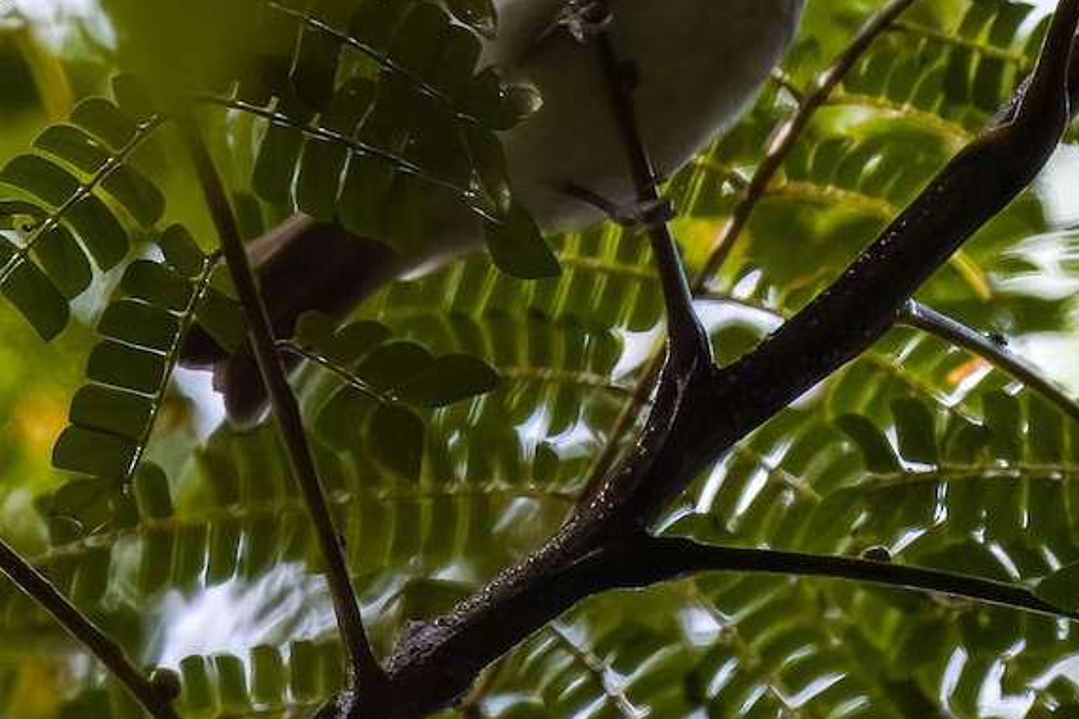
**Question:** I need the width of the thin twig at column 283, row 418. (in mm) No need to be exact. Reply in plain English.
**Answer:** Roughly 3 mm.

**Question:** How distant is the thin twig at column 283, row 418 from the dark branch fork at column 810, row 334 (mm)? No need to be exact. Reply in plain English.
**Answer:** About 80 mm, straight-line.

